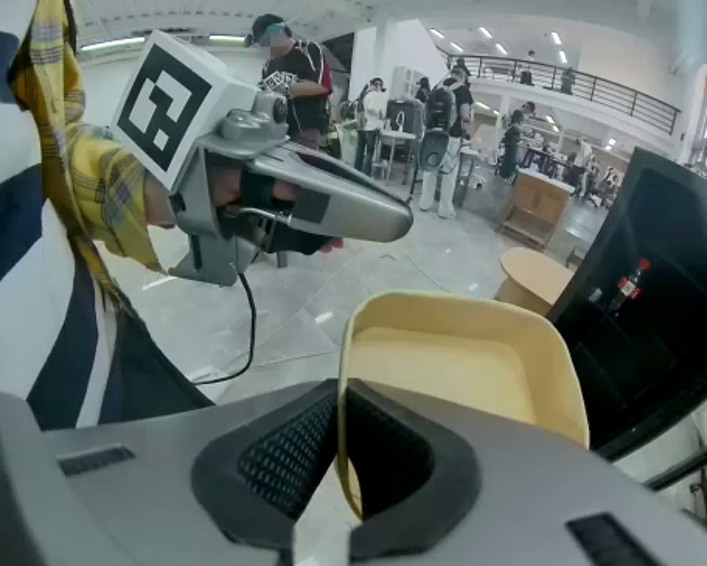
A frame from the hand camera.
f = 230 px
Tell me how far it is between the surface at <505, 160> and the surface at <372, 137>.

~2.01m

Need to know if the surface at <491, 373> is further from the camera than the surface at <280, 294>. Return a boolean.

false

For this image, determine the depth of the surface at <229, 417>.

~0.07m

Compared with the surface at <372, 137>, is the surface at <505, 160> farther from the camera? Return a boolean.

false

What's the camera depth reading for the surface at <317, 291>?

~1.38m

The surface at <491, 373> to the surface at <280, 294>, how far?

~1.26m

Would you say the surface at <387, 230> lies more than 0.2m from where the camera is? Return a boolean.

false

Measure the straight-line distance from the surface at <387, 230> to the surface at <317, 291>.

~1.26m

